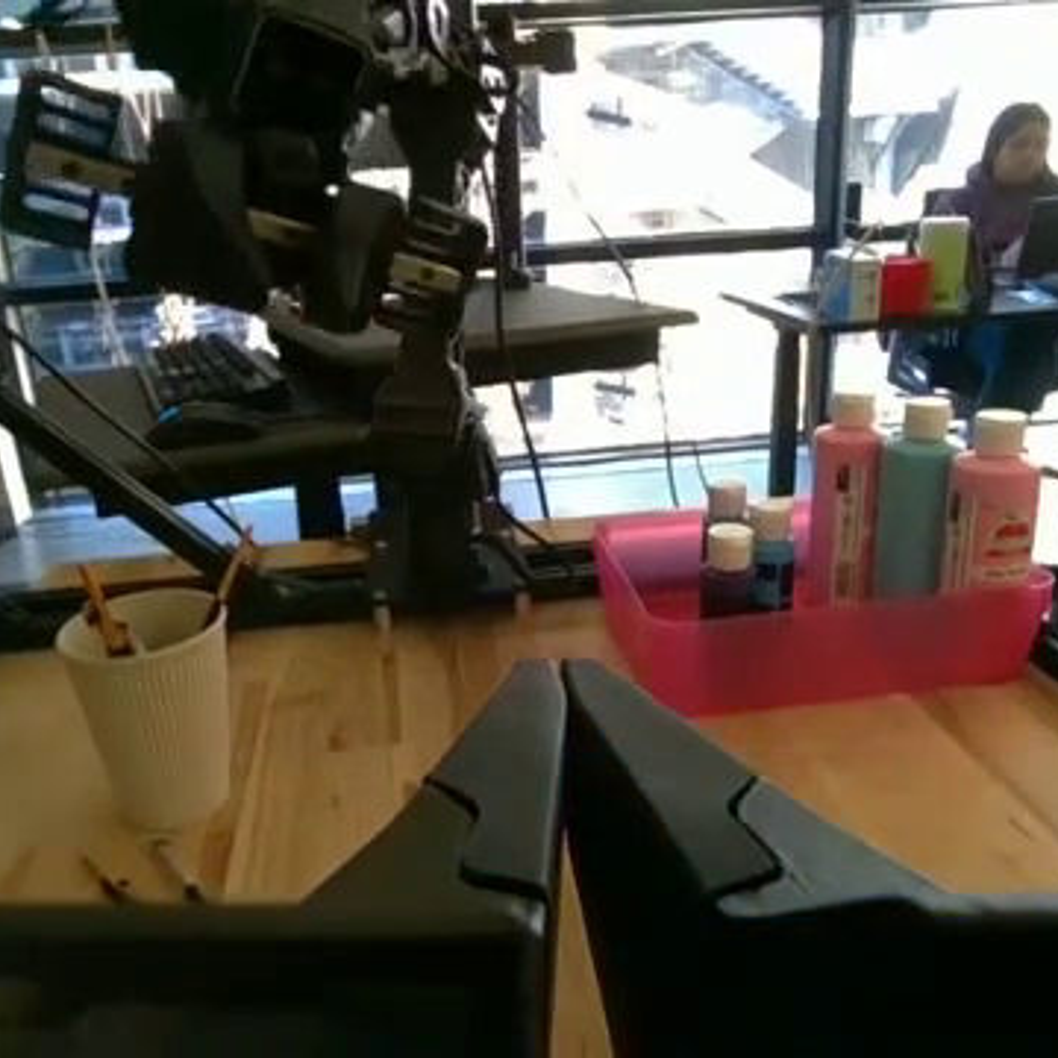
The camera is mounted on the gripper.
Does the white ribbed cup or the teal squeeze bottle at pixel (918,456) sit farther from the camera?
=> the teal squeeze bottle
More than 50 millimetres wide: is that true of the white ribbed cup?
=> yes
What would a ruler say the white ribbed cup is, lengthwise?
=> 123 millimetres
